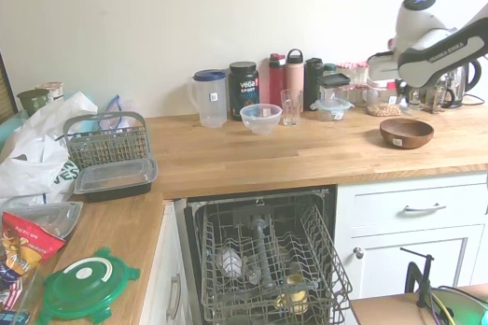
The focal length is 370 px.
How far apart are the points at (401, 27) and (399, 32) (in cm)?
1.6
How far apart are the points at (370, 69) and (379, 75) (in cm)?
3.5
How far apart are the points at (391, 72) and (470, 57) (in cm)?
30.9
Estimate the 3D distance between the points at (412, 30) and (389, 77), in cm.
19.7
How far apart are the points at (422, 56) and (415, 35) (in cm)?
10.6
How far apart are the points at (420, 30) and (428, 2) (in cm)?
6.1
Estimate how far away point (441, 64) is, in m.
0.733
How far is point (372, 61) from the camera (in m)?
0.975
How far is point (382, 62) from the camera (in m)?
0.962
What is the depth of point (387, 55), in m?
0.952
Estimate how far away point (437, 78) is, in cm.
76.5
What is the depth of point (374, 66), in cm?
97.3
